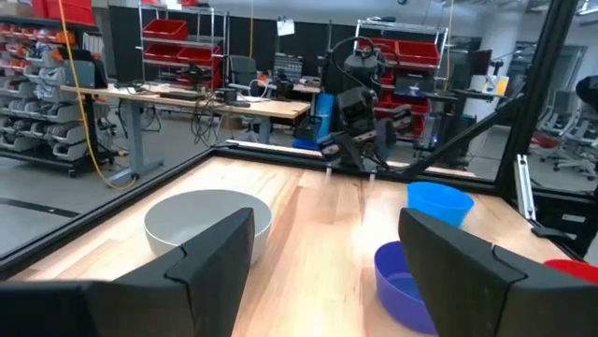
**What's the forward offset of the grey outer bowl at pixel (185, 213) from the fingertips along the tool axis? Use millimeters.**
289

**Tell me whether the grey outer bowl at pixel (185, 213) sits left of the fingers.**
Yes.

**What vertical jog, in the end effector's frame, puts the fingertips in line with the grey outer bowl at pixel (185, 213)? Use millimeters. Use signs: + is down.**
149

